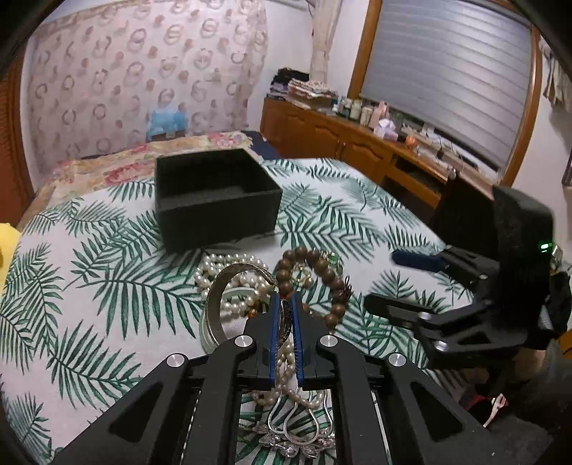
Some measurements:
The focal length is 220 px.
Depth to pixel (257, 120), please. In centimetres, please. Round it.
Somewhere near 205 centimetres.
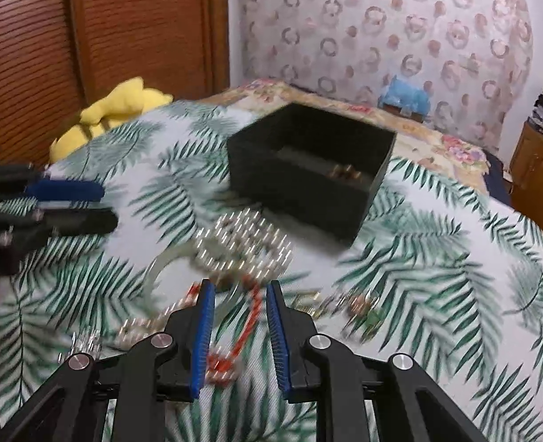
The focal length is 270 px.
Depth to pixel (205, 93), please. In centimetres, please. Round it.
Somewhere near 132 centimetres.
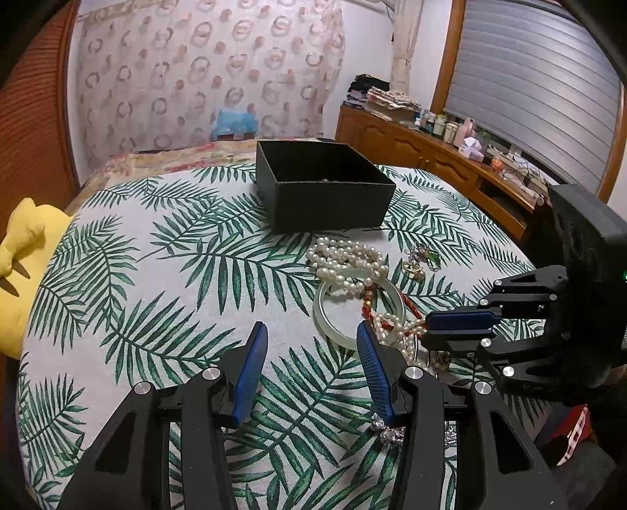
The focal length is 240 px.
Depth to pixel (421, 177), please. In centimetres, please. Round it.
Somewhere near 44 centimetres.
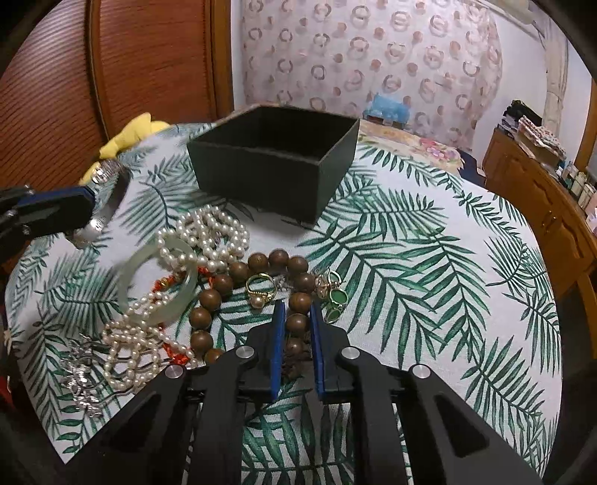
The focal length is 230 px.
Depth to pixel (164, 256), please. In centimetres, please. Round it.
Somewhere near 15 centimetres.
